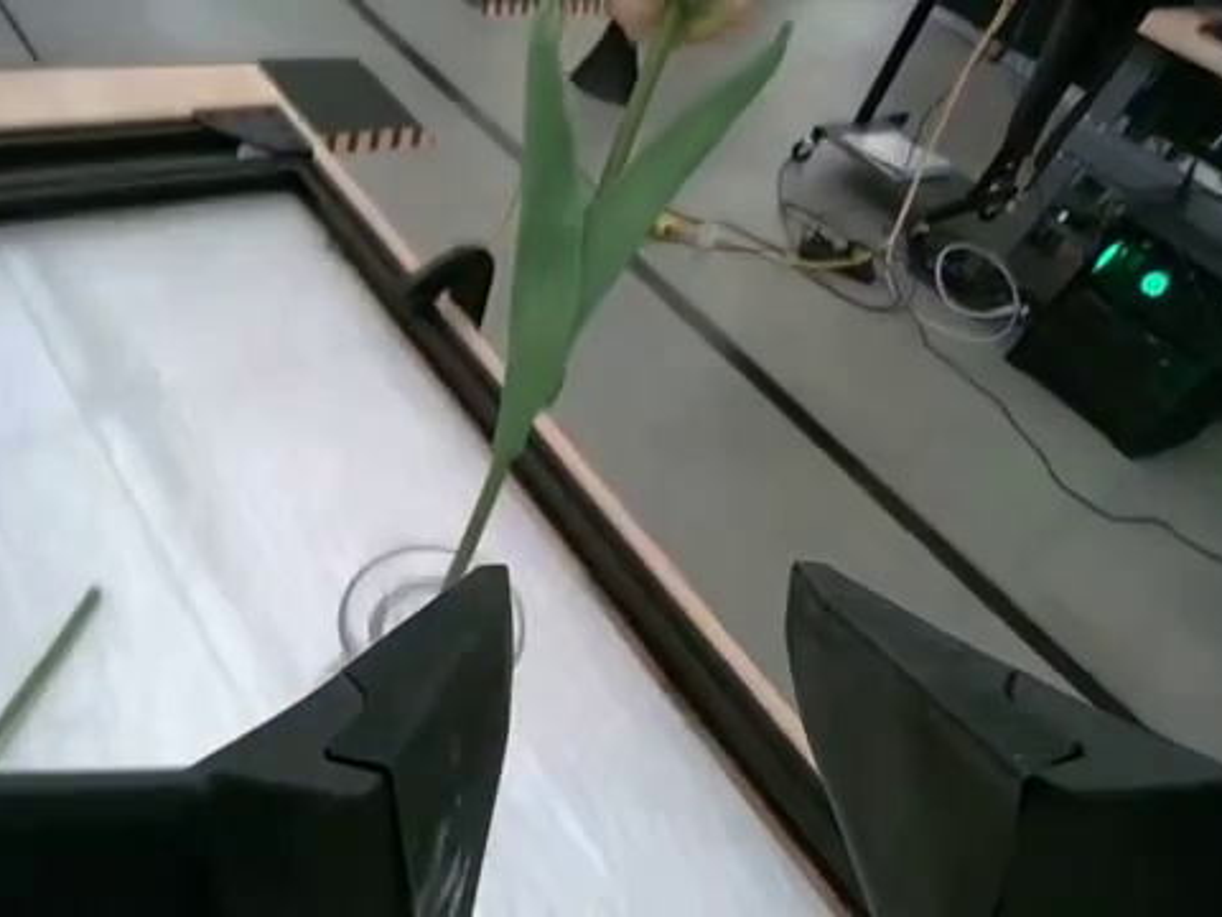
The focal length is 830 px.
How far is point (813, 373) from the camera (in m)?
2.134
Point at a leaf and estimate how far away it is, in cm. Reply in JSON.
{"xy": [553, 192], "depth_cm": 19.3}
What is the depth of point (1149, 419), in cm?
219.7
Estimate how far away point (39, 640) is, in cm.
32.4
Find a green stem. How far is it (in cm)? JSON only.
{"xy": [497, 467], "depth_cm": 21.4}
